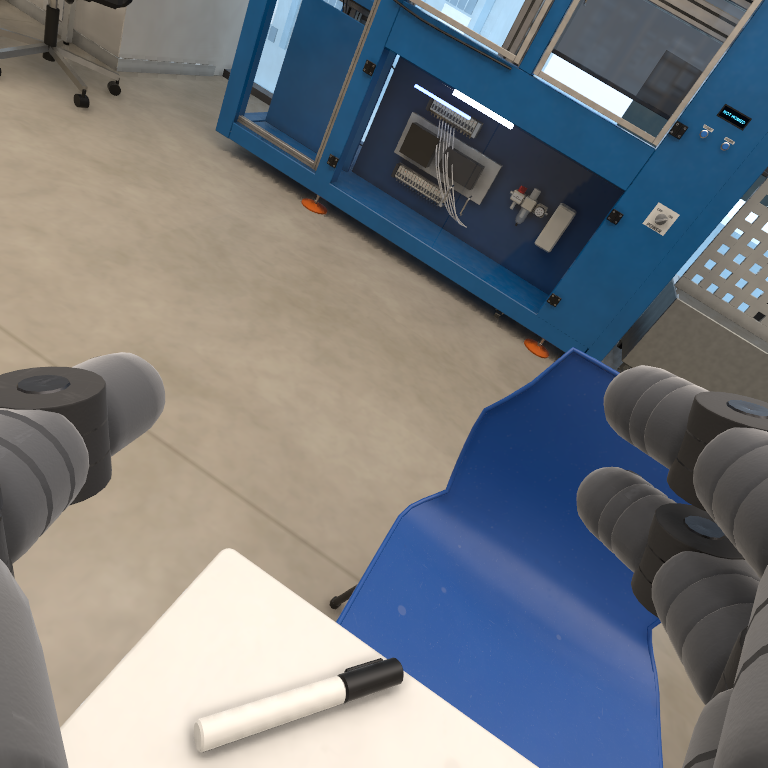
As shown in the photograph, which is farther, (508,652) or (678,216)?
(678,216)

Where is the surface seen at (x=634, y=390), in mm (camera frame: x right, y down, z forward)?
(62, 2, 138)

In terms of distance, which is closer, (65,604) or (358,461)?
(65,604)

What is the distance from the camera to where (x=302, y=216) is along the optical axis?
2.72 metres

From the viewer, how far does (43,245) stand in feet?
5.65

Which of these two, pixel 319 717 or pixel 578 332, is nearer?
pixel 319 717

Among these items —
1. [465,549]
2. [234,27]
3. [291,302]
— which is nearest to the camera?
[465,549]

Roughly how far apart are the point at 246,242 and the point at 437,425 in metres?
1.10

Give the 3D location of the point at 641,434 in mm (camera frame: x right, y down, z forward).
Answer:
(62, 12, 135)

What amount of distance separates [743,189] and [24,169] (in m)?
2.64

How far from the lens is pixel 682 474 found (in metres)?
0.12

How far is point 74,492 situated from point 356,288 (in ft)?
7.66

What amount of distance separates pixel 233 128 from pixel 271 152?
233mm

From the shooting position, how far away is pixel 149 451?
52.45 inches

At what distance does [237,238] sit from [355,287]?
521 millimetres

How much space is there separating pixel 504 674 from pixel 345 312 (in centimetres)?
163.2

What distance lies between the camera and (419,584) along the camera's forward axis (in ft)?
2.62

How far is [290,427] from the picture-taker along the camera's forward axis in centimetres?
160.0

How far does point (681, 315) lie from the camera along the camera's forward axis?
2.65m

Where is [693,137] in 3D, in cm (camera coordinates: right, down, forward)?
(116.7, -93.0, 211.6)

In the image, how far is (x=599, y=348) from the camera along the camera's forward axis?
2586mm

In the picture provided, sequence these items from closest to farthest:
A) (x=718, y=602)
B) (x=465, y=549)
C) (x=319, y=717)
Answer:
(x=718, y=602)
(x=319, y=717)
(x=465, y=549)

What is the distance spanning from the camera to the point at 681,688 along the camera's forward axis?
1.51m
